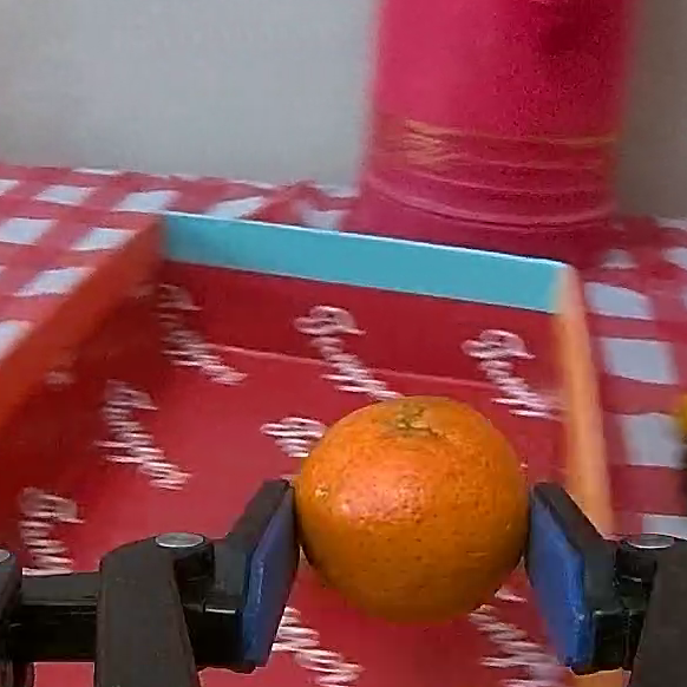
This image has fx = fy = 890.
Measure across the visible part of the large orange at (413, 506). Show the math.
True size ≈ 3.7 cm
Endpoints: (394, 399), (435, 622)
Size in pixels = √((435 − 394)² + (622 − 399)²) = 227 px
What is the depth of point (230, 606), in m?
0.10
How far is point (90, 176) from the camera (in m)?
0.55
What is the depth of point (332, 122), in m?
0.58
